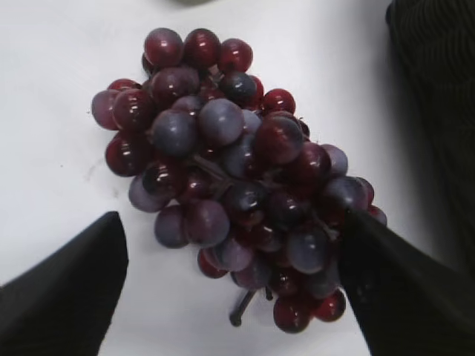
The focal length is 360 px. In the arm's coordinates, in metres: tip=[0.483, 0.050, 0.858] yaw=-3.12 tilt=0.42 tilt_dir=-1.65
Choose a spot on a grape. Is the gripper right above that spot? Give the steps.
Grape: at (231, 178)
Where the gripper would land: (231, 227)
Gap right in the image ≈ 0.000 m
Gap up in the image ≈ 0.019 m
Image right, in the arm's axes = (cos(yaw), sin(yaw)) = (cos(-3.12), sin(-3.12)) = (-1.000, -0.022)
Image up, in the arm's axes = (-sin(yaw), cos(yaw)) = (0.022, -1.000)
Move = gap right × image right + gap up × image up = 0.000 × (-1.000, -0.022) + 0.019 × (0.022, -1.000) = (0.000, -0.019) m
Goal = tip + move = (0.483, 0.050) + (0.000, -0.019) = (0.483, 0.031) m
Distance to move = √(0.000² + (-0.019)²) = 0.019 m
Lined up (within 0.02 m)? 0.019 < 0.02, so yes
